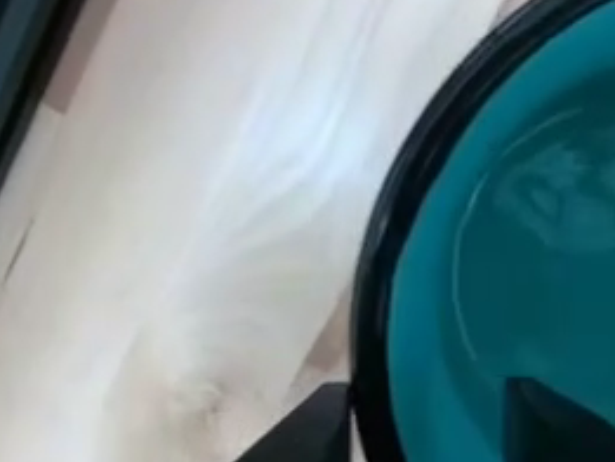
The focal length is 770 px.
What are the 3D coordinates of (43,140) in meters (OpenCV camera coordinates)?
(-0.070, -0.024, 0.209)

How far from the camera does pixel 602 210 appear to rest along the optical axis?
0.564 feet

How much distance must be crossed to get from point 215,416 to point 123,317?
0.037m

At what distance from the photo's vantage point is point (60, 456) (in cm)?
21.6

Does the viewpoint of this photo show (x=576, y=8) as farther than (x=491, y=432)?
No

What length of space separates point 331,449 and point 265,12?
0.142 meters

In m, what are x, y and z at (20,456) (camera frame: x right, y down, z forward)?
(-0.082, 0.064, 0.218)

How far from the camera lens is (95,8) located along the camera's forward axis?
8.04 inches

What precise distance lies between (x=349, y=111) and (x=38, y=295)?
0.323 ft

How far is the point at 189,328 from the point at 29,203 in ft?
0.180

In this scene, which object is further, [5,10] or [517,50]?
[5,10]

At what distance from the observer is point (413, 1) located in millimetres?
192

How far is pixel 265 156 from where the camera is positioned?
0.201m

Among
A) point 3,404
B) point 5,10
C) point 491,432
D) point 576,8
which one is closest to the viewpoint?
point 576,8

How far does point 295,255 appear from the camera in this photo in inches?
7.93

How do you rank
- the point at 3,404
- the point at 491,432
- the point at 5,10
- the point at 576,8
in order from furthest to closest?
1. the point at 3,404
2. the point at 5,10
3. the point at 491,432
4. the point at 576,8

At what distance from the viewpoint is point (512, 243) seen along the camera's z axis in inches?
6.90

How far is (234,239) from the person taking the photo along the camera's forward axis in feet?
0.668

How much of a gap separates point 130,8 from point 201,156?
1.65 inches

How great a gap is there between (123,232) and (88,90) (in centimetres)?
3.8

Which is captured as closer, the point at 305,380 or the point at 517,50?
the point at 517,50

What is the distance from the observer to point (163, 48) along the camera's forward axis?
20.3cm

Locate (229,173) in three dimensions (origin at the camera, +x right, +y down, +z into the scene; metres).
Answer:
(-0.020, -0.015, 0.202)
